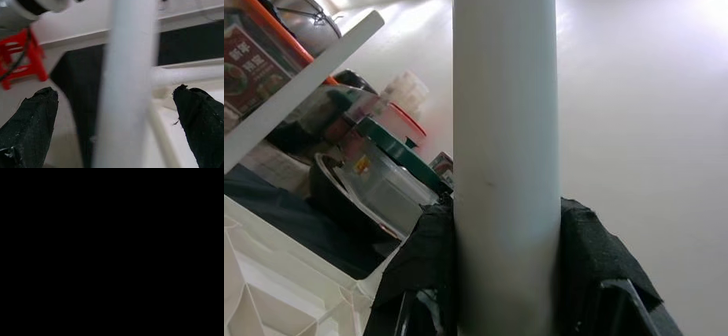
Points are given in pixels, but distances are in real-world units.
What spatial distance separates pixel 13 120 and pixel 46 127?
17 millimetres

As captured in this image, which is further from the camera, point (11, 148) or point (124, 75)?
point (124, 75)

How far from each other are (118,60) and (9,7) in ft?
0.350

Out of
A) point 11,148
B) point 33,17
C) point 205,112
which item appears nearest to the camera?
point 11,148

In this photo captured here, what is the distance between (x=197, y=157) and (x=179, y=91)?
34mm

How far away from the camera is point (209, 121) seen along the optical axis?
76 millimetres

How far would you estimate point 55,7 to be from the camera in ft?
0.498

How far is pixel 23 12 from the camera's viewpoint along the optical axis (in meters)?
0.147

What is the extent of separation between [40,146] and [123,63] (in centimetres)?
5.8

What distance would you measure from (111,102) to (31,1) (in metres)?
0.110

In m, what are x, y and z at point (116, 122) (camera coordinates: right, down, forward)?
(0.002, 0.020, 0.096)

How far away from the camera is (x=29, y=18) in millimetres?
157

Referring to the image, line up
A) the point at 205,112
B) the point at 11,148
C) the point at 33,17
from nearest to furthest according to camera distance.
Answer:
the point at 11,148
the point at 205,112
the point at 33,17

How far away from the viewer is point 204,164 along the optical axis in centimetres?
7.8

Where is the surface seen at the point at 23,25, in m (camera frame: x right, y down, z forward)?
(-0.084, -0.056, 0.164)

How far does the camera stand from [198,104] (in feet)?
0.273

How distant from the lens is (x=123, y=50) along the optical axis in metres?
0.101

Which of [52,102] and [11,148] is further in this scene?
[52,102]

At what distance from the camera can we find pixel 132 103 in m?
0.096

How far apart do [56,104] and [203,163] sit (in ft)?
0.251

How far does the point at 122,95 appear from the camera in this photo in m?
0.098

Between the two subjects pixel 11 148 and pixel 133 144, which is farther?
pixel 133 144

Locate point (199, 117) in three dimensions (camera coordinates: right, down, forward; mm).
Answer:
(39, 15, 83)
